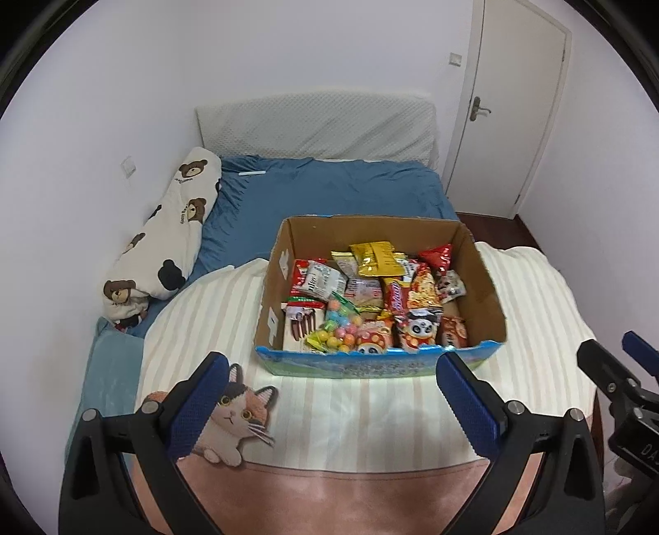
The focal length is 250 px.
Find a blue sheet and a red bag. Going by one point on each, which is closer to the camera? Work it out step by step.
Blue sheet: at (329, 185), depth ≈ 129.3 cm
Red bag: at (436, 255), depth ≈ 45.0 cm
Depths: 45.0 < 129.3
Answer: red bag
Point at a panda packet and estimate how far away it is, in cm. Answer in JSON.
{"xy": [419, 329], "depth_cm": 35.9}
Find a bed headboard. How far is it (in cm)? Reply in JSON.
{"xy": [317, 125], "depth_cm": 134.5}
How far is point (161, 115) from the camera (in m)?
0.89
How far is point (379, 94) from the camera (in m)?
1.19
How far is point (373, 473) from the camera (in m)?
0.27
